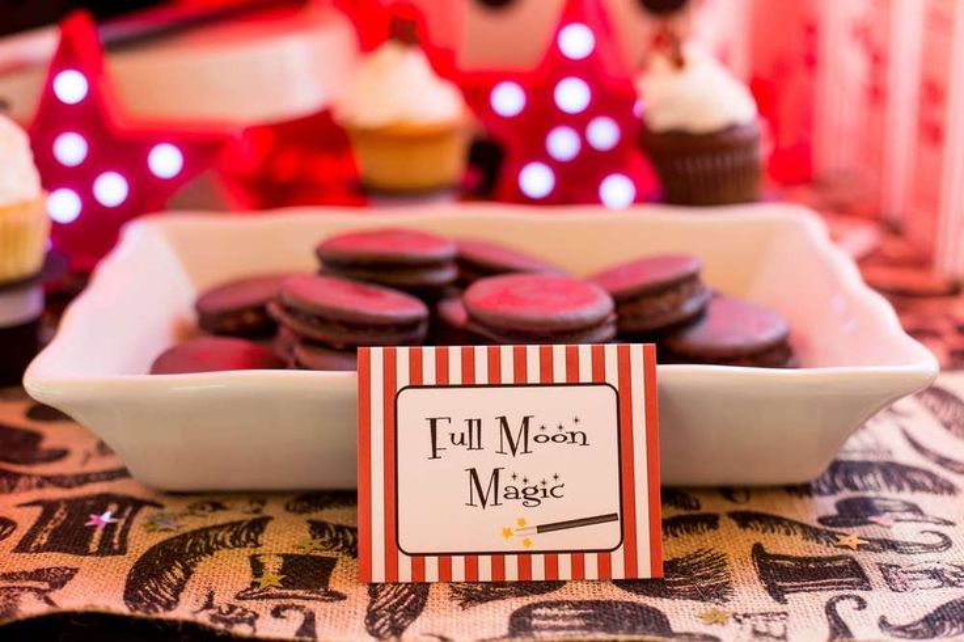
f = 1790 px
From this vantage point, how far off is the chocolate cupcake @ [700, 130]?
about 0.818 meters

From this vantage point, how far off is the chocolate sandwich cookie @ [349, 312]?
about 0.628 meters

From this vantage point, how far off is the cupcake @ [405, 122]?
about 0.852 meters

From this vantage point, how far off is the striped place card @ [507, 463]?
about 0.585 meters

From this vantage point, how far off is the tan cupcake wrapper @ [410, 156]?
about 0.863 meters

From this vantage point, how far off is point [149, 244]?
about 0.753 meters

